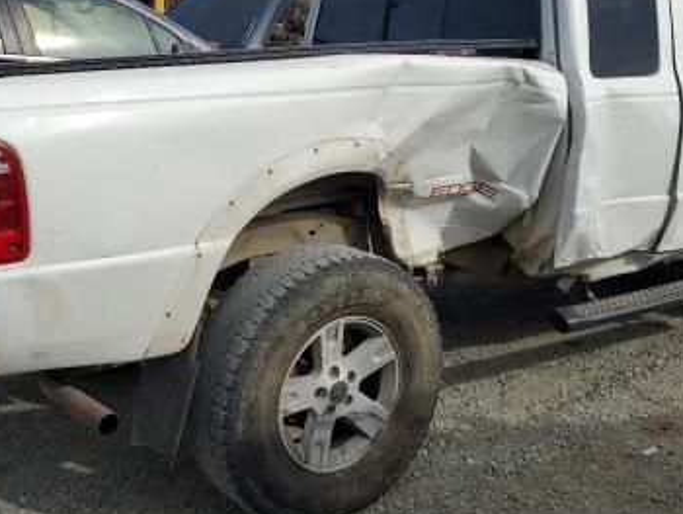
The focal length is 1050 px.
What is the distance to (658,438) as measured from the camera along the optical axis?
4.17 m

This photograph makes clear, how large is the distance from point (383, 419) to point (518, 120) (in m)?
1.15

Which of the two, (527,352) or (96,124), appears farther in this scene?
(527,352)

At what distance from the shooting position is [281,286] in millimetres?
3199

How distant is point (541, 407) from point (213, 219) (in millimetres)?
2017

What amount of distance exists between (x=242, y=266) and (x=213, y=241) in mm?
558

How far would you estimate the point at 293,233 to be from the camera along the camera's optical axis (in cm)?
362

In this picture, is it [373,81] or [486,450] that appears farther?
[486,450]

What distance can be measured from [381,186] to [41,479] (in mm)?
1655

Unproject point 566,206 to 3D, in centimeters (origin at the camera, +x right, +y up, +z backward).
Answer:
(84, 19, -389)

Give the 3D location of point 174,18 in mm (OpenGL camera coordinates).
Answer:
(-1158, 1653, -7255)

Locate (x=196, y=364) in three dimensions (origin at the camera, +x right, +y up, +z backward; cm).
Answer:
(-44, -32, -319)

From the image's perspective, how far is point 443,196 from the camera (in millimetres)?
3656

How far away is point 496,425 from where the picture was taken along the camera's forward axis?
4.30 meters

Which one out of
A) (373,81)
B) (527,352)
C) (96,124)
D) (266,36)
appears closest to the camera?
(96,124)

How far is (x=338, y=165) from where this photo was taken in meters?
3.31

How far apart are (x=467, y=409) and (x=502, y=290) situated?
1760mm

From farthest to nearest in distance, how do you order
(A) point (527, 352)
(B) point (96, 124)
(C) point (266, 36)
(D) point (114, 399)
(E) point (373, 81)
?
1. (C) point (266, 36)
2. (A) point (527, 352)
3. (D) point (114, 399)
4. (E) point (373, 81)
5. (B) point (96, 124)

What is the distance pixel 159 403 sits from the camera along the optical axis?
329 cm

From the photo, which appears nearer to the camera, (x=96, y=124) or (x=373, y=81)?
(x=96, y=124)

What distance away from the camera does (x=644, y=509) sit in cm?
359

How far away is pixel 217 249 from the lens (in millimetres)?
3108

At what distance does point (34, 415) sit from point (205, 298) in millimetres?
1604
